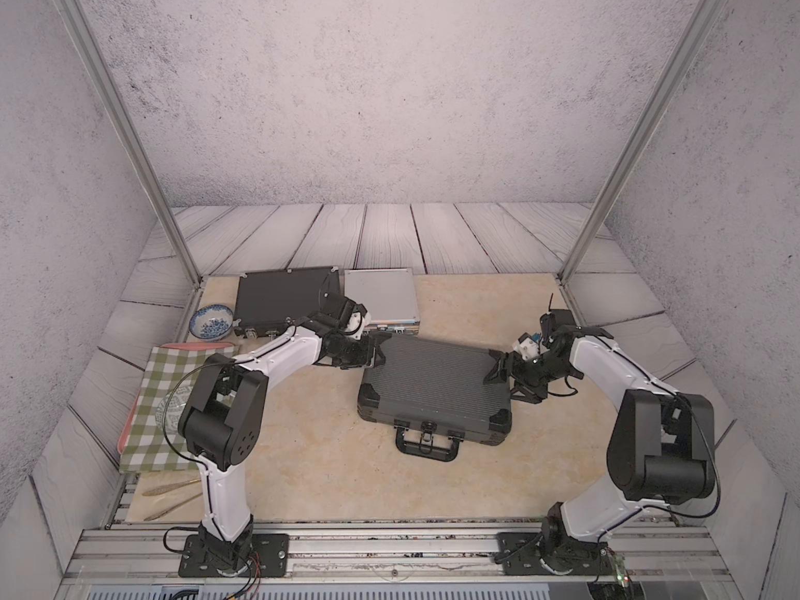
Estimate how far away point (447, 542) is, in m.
0.77
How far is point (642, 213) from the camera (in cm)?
93.8
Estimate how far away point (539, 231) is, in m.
1.15
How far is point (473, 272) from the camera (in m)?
1.26
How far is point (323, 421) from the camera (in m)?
0.93
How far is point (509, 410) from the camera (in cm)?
84.5
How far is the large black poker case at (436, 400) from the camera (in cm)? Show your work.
Real span ≈ 33.2 cm
Opposite edges: (359, 386), (512, 413)
Span in pixels = √((512 - 359)² + (413 - 386)²) = 155 px
Focal length ≈ 390 px
Depth = focal length · real span / span in pixels = 390 · 33.2 / 155 = 83.5 cm
